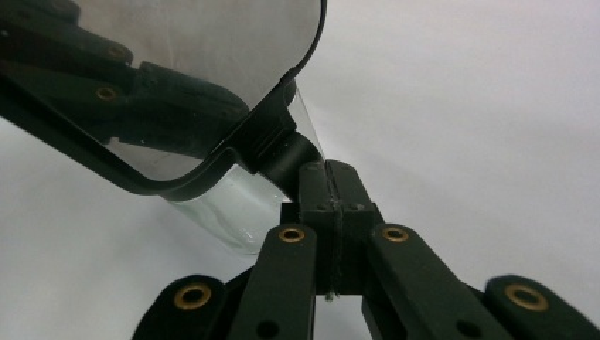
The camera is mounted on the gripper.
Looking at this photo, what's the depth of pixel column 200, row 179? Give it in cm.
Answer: The depth is 10.6 centimetres.
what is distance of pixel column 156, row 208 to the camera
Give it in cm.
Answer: It's about 20.6 centimetres away.
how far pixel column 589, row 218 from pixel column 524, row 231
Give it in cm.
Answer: approx 2.5 centimetres
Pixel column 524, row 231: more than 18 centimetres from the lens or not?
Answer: no
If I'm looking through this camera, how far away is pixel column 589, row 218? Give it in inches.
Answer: That's 5.1 inches.
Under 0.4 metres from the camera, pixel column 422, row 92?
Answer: yes
